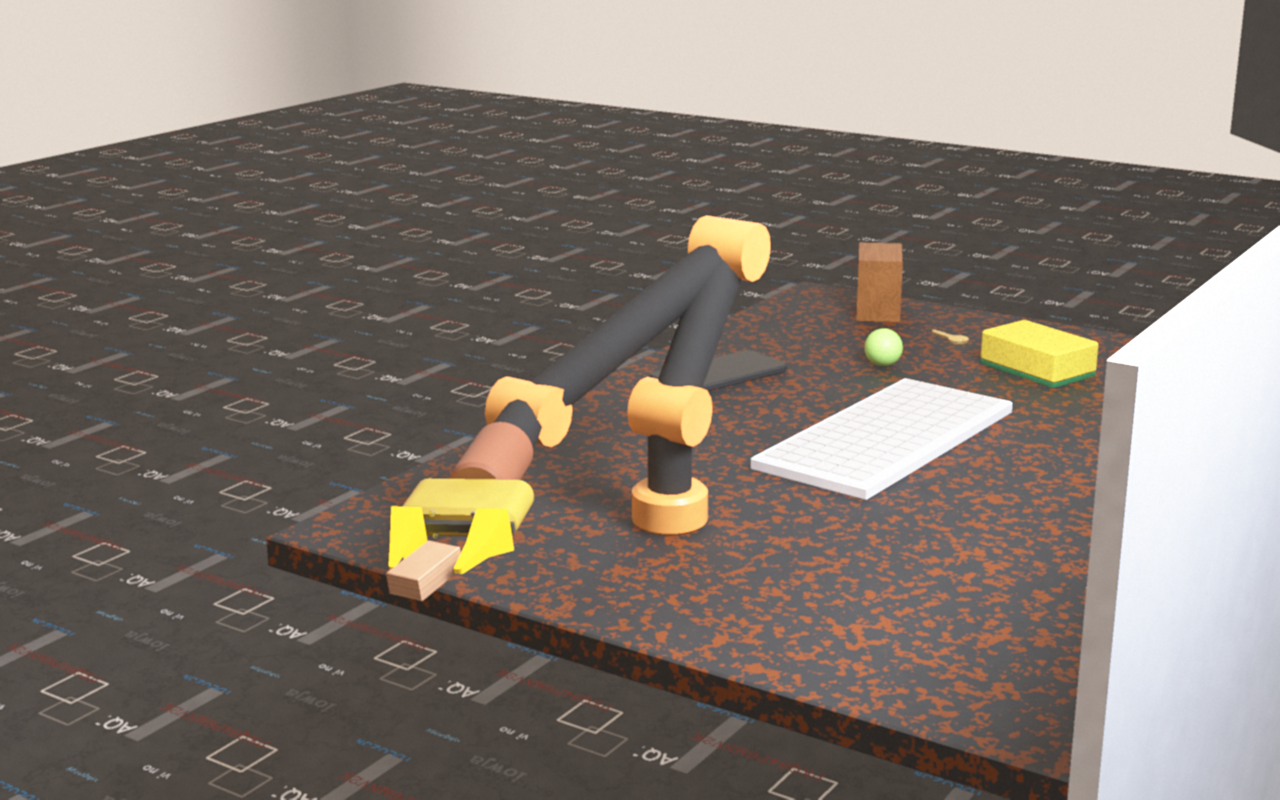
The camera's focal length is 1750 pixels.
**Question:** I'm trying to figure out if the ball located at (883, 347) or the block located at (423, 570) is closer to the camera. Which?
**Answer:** The block.

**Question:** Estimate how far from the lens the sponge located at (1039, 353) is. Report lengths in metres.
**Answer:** Approximately 1.94m.

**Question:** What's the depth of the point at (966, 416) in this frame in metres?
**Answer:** Approximately 1.80m.

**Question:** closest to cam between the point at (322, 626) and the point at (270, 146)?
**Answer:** The point at (322, 626).

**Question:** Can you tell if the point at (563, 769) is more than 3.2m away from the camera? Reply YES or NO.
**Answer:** NO.

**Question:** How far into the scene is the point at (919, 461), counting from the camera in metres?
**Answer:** Approximately 1.71m.

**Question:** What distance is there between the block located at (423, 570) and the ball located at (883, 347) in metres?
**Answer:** Approximately 0.85m.

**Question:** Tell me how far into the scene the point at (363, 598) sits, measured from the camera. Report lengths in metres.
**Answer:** Approximately 2.96m.

